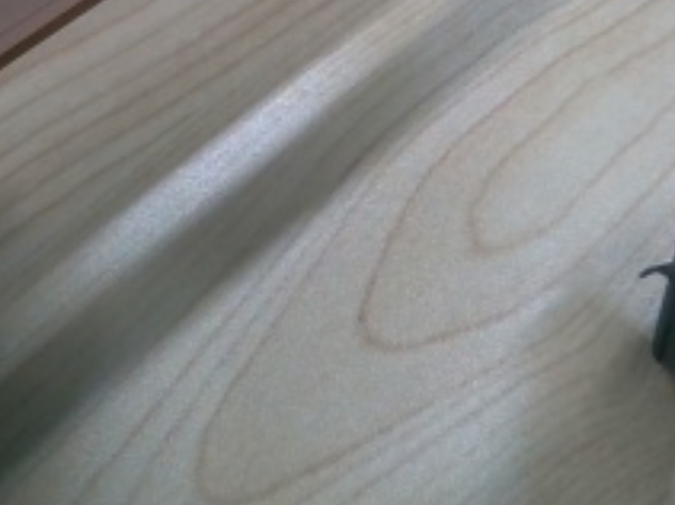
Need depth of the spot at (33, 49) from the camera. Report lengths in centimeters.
11.0
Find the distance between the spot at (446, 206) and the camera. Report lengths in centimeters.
10.7
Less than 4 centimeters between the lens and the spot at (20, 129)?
No.
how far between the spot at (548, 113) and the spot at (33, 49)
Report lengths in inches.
3.3
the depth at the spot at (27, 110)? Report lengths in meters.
0.106
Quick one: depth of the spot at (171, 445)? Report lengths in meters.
0.090
